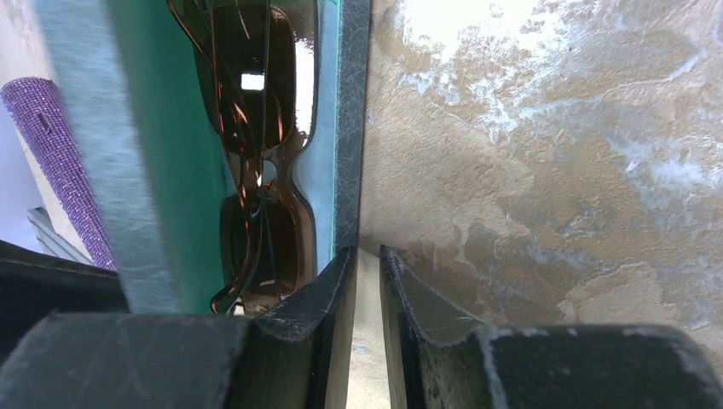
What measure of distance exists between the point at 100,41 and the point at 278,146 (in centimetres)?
6.8

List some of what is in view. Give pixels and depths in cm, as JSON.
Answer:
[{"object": "brown sunglasses", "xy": [257, 170], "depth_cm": 15.2}]

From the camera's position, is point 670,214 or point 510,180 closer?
point 670,214

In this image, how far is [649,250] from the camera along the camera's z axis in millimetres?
97

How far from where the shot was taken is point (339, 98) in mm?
131

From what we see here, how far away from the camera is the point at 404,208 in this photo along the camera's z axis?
0.14 meters

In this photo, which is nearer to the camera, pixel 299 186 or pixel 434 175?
pixel 434 175

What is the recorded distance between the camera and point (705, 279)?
92mm

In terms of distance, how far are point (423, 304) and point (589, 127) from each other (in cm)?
6.3

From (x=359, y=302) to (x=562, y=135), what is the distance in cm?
11.2

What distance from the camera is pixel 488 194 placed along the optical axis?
0.386ft

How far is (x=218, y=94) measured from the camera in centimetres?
14.2

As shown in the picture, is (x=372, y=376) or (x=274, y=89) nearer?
(x=274, y=89)

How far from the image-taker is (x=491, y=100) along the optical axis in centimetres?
10.7

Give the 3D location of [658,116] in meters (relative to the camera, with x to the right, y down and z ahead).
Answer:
(0.068, -0.022, 0.086)

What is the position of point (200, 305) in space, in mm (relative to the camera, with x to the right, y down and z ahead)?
(-67, 38, 147)

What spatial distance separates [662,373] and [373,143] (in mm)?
114

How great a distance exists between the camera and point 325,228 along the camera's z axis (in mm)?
157
